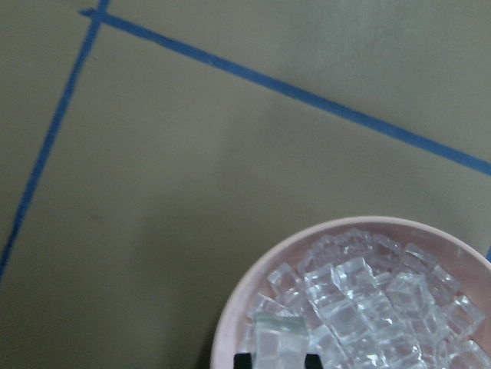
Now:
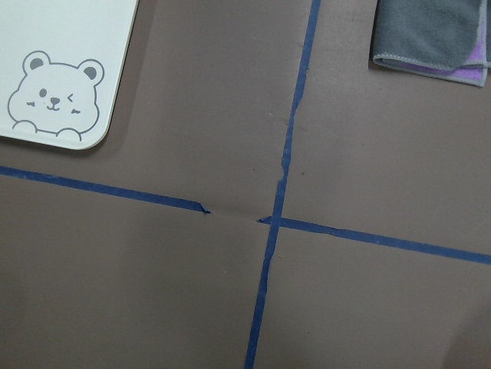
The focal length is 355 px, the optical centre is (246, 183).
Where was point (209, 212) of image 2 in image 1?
out of view
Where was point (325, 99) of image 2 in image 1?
out of view
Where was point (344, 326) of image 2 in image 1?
[150, 150]
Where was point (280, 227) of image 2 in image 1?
[100, 23]
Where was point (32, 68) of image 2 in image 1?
out of view
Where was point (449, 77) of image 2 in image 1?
out of view
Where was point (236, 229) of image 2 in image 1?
[53, 18]
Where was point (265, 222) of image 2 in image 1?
[87, 15]
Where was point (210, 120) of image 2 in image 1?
out of view
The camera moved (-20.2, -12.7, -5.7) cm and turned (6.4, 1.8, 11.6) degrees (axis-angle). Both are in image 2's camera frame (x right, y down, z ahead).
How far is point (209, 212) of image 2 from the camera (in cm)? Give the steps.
In image 1: out of view, so can't triangulate
Depth ≈ 39.6 cm
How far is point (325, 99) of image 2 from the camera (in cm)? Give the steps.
In image 1: out of view, so can't triangulate
Depth ≈ 40.3 cm
